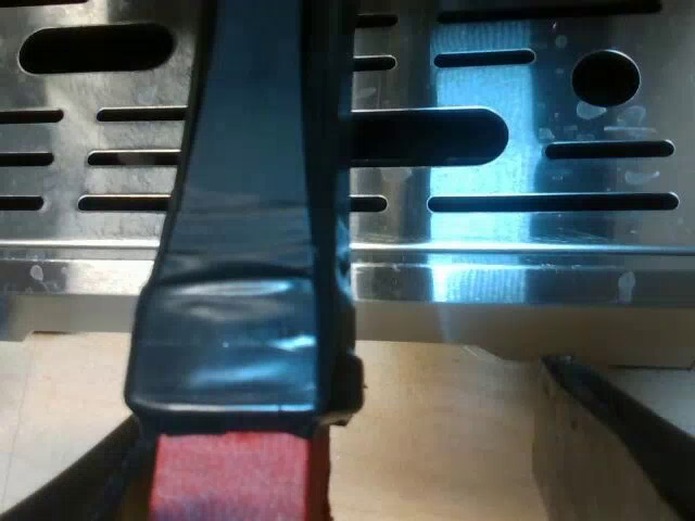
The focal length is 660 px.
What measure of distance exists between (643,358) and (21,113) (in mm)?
218

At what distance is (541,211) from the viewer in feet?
0.62

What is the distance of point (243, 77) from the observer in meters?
0.09

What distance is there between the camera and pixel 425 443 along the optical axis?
227 mm

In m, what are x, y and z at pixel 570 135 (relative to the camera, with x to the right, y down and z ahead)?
(0.062, -0.040, 0.193)

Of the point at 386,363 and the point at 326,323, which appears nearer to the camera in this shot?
the point at 326,323

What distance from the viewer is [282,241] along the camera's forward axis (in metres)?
0.09

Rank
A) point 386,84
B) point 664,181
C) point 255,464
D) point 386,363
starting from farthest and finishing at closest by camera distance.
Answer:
point 386,363 > point 386,84 > point 664,181 > point 255,464

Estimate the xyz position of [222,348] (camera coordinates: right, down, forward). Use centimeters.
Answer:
(-1.7, 0.9, 8.2)

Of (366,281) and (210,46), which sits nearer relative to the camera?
(210,46)

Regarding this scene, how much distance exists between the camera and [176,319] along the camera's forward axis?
8.3 centimetres

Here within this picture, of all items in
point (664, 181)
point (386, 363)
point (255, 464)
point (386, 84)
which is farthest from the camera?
point (386, 363)

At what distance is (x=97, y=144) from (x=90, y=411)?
0.10m

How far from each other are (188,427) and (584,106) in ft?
0.52

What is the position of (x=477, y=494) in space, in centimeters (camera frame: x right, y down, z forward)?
(4.0, 7.3, 22.0)

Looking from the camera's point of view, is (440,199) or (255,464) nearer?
(255,464)

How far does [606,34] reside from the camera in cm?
20.1

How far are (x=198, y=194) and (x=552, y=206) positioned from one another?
125 millimetres

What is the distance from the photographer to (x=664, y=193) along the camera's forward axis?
0.600 feet

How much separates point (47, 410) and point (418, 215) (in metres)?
0.16

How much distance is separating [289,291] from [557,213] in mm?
124

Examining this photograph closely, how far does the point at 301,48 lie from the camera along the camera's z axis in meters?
0.10

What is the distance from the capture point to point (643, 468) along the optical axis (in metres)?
0.08
